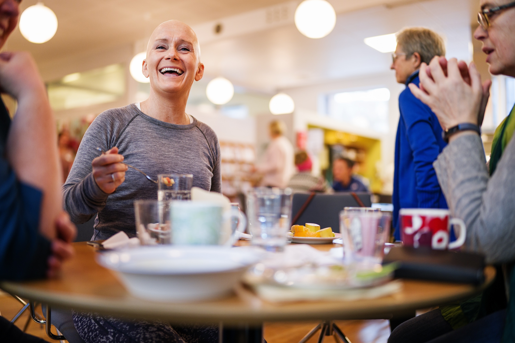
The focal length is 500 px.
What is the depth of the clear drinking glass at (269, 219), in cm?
94.2
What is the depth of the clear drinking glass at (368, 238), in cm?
89.7
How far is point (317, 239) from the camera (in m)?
1.208
